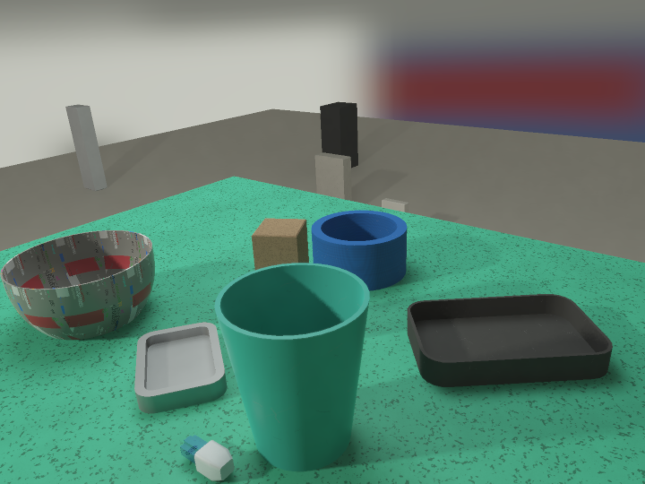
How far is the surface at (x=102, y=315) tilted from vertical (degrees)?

18

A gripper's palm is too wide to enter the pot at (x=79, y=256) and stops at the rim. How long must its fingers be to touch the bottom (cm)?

5.5

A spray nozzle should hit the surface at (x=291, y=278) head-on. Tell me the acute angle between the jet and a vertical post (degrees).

82

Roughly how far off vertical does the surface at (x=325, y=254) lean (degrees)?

0

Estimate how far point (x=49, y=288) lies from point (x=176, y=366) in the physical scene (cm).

19.1

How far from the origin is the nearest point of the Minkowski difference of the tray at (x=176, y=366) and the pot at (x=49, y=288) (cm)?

3.7

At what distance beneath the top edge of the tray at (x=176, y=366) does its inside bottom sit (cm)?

0.8

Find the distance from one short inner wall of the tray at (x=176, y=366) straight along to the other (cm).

7.1

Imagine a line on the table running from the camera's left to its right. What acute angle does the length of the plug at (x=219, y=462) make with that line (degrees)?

37

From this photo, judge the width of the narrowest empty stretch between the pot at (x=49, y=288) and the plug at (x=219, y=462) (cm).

15.9

